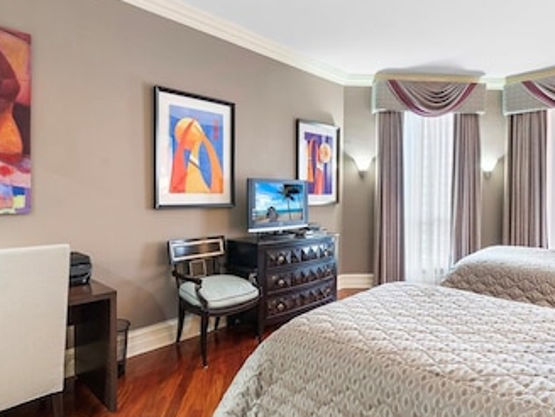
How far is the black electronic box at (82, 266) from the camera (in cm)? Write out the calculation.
Endpoints: (79, 251), (77, 285)
Actual span ≈ 20.9 cm
Span in pixels = √((79 - 77)² + (285 - 251)²) = 34 px
Focal length ≈ 390 px
Distance = focal length × actual span / span in pixels = 390 × 20.9 / 34 = 239.7 cm
